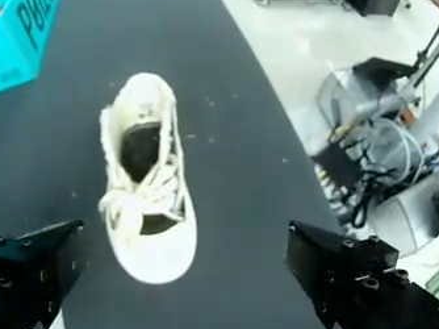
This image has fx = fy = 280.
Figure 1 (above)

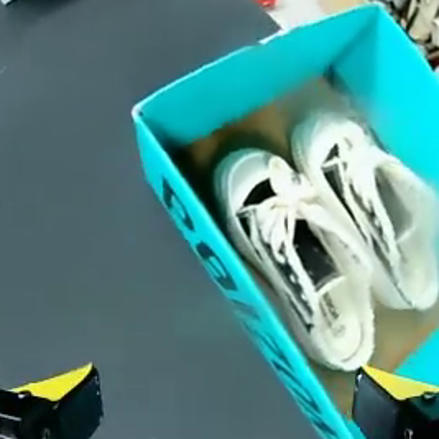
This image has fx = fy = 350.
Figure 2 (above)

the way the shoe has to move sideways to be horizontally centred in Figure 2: left.
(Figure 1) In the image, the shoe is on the left.
